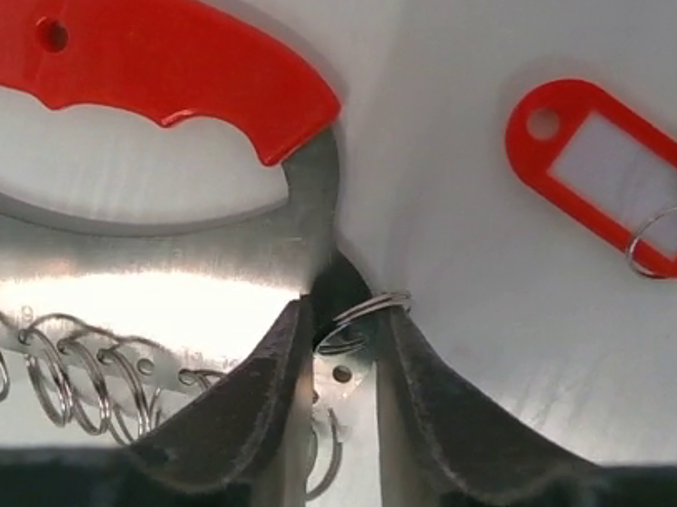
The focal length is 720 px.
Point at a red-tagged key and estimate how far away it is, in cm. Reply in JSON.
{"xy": [592, 155], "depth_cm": 13.6}
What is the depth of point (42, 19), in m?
0.14
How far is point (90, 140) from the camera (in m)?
0.16
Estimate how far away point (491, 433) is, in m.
0.08
